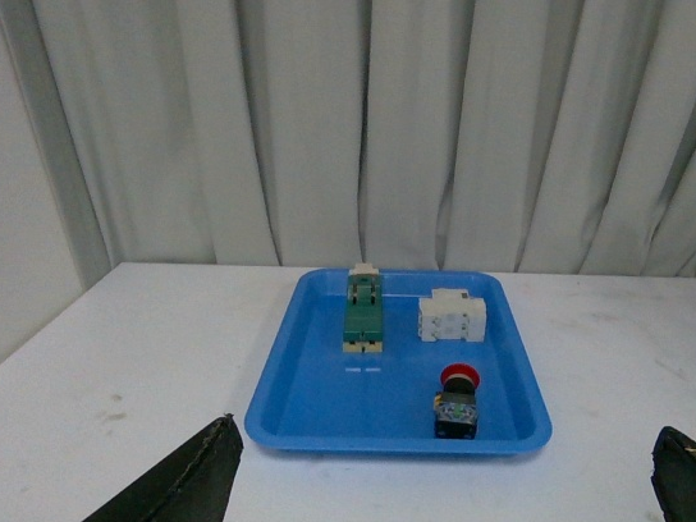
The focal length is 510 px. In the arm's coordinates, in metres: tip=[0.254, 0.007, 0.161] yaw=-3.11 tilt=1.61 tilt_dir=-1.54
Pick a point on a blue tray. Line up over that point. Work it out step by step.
Blue tray: pixel (323, 399)
Spot straight below the gripper: below the picture
Offset right in the picture ≈ -0.070 m
Offset up in the picture ≈ 0.329 m
Picture right, in the arm's axes = (cos(yaw), sin(yaw)) = (cos(-3.11), sin(-3.11)) = (-1.000, -0.032)
Picture up, in the arm's axes = (-sin(yaw), cos(yaw)) = (0.032, -1.000)
Move = offset right × picture right + offset up × picture up = -0.070 × (-1.000, -0.032) + 0.329 × (0.032, -1.000) = (0.081, -0.327) m
Goal = tip + move = (0.254, 0.007) + (0.081, -0.327) = (0.335, -0.320) m
Distance to move = √(0.081² + (-0.327)²) = 0.337 m
Lined up before the move (within 0.02 m)? 0.337 ≥ 0.02, so no
